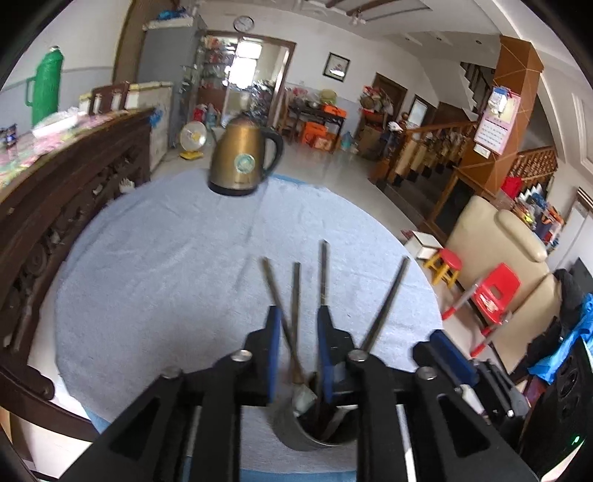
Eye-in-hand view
<question>Distance of the brass-coloured electric kettle at pixel column 243, row 161 from the lens? (in m)</question>
<answer>0.54</answer>
<question>Quick one: how much further out is the spot at pixel column 398, row 206 than the spot at pixel column 198, row 326? (in m)</question>
<answer>2.54</answer>
<question>Is the spot at pixel column 423, row 199 farther from the camera than the spot at pixel column 426, row 293?</question>
<answer>Yes</answer>
<question>Is the spot at pixel column 345, row 218 in front of the spot at pixel column 186, row 81, as seen from the camera?</question>
<answer>Yes</answer>
<question>Q: distance between the brass-coloured electric kettle at pixel column 243, row 161 and the spot at pixel column 423, row 199? (in m)</question>
<answer>2.79</answer>
